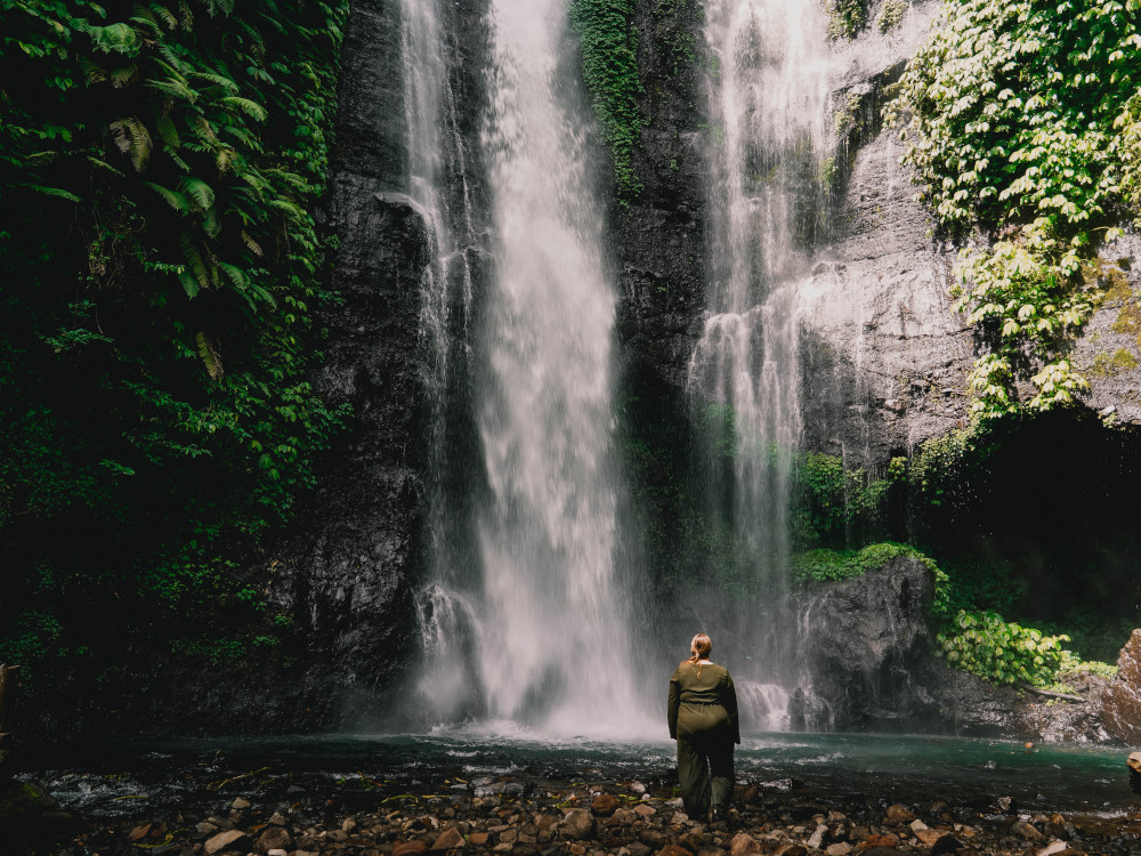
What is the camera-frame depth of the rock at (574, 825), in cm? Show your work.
Opposite edges: (559, 824), (594, 824)
Physical span parallel to the image plane ≈ 26.4 cm
Span in pixels = 594 - 559 = 35 px
Focal length ≈ 620 px
Depth = focal length * physical span / span in pixels = 620 * 26.4 / 35 = 467.7 cm
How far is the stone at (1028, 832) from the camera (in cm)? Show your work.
Opposite edges: (1013, 824), (1043, 840)
Physical span parallel to the image plane ≈ 25.9 cm
Span in pixels = sqrt((1043 - 1013)^2 + (840 - 824)^2) = 34 px
Depth = focal length * physical span / span in pixels = 620 * 25.9 / 34 = 472.3 cm
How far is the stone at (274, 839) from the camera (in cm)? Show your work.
Opposite edges: (255, 840), (290, 840)
Physical span parallel to the image plane ≈ 24.7 cm
Span in pixels = 290 - 255 = 35 px
Depth = focal length * physical span / span in pixels = 620 * 24.7 / 35 = 437.5 cm
